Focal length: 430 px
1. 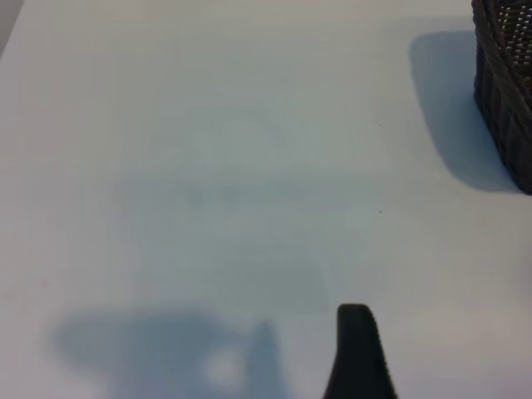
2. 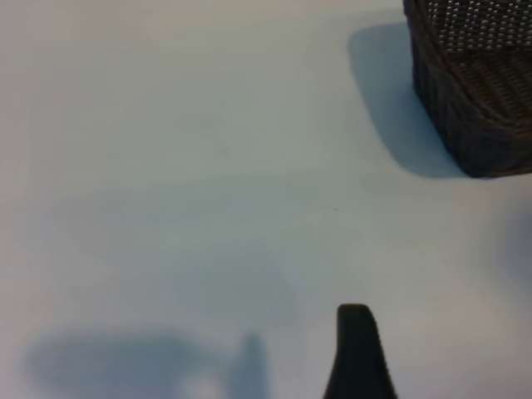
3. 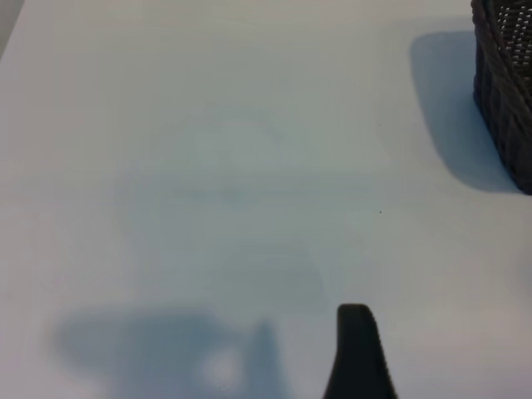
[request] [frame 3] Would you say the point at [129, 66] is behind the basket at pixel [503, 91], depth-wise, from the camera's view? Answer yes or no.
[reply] Yes.
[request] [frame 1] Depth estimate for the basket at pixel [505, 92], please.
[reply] Approx. 13.7 inches.
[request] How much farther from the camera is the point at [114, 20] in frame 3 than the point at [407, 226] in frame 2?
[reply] 7.8 inches.
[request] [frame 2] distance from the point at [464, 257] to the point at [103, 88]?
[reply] Approx. 15.1 inches.
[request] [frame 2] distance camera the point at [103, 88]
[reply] Approx. 17.7 inches.
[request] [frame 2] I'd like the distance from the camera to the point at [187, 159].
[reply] Approx. 15.9 inches.
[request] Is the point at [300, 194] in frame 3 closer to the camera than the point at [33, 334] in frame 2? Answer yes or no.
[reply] No.
